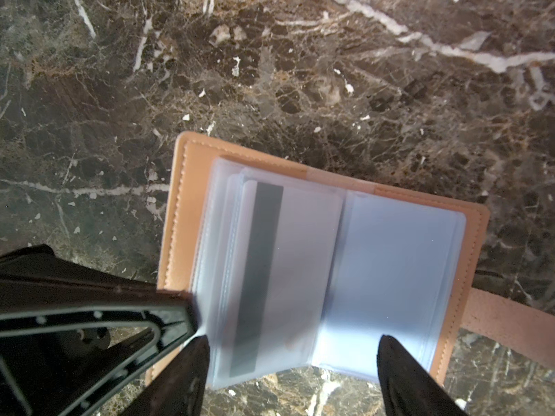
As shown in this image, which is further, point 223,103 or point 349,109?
point 223,103

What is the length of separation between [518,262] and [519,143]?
0.058 meters

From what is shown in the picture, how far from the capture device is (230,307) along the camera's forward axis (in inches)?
3.79

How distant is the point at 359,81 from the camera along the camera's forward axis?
0.140 m

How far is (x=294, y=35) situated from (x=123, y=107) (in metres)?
0.148

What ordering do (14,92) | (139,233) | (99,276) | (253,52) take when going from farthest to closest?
(14,92)
(139,233)
(253,52)
(99,276)

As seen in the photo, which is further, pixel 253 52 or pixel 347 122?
pixel 253 52

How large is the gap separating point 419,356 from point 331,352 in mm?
47

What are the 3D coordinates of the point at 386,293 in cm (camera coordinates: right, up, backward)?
(5.6, -4.1, -11.6)

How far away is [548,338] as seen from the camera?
108mm

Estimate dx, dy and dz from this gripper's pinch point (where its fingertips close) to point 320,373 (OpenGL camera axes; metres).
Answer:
(0.024, -0.047, -0.055)

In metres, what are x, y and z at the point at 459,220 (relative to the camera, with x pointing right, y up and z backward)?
(0.091, -0.006, -0.111)

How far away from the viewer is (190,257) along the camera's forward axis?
9.5cm

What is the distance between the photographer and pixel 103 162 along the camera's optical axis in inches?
8.27

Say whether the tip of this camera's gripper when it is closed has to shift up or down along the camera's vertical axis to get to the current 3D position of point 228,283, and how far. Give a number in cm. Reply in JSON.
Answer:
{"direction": "up", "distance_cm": 2.5}

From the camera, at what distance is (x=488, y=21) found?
0.388 ft

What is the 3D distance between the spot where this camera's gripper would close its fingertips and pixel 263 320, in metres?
0.016

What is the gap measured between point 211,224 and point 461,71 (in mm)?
148

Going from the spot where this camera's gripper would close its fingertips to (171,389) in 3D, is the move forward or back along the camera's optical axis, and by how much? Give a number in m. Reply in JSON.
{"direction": "back", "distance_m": 0.026}

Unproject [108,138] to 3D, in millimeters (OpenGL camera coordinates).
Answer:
(-143, 54, -208)

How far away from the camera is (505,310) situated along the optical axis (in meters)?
0.113

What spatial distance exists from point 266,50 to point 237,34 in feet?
0.084

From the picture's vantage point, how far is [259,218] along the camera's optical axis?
95mm

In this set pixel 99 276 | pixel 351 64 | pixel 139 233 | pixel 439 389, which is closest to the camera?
pixel 439 389

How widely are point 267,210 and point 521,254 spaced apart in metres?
0.133

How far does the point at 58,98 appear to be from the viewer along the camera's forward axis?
22.8 centimetres

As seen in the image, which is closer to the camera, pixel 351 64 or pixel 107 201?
pixel 351 64
